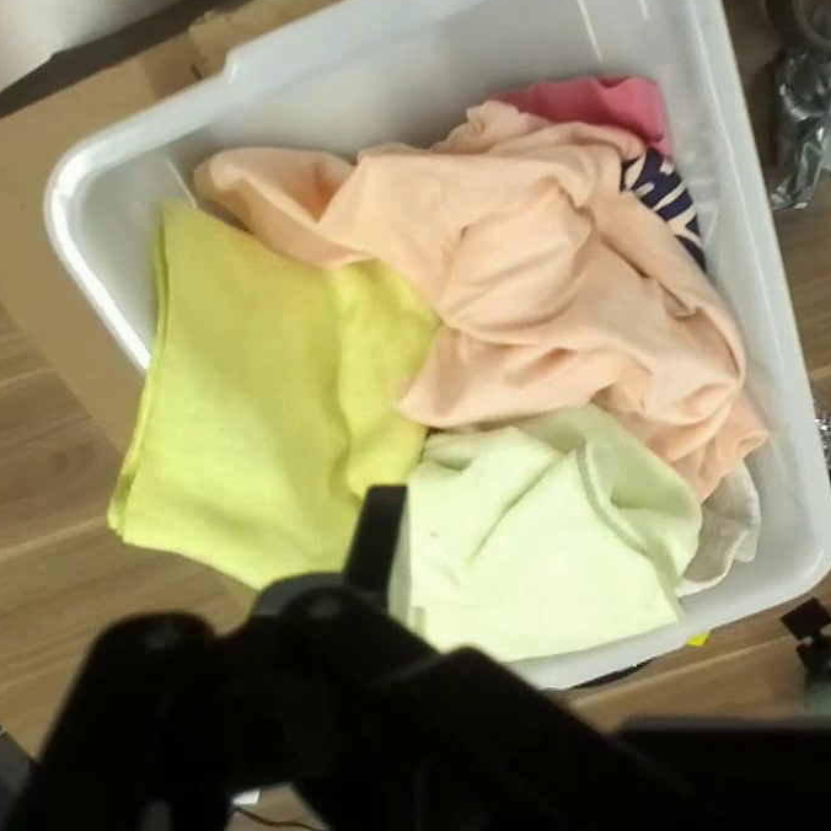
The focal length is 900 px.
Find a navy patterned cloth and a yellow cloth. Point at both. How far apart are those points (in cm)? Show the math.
Navy patterned cloth: at (669, 199), depth ~ 42.0 cm
Yellow cloth: at (245, 400), depth ~ 38.8 cm
Offset in the image plane ~ 21.1 cm
Depth offset = 42.0 - 38.8 = 3.2 cm
Straight-line distance = sqrt(offset in the image plane**2 + depth offset**2) = sqrt(21.1**2 + 3.2**2) = 21.3 cm
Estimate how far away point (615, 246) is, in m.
0.43
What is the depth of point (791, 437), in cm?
44.2
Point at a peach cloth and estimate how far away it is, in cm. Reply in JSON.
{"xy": [542, 277], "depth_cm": 40.5}
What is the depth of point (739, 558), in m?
0.51
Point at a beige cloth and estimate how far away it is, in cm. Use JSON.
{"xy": [730, 525], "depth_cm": 51.6}
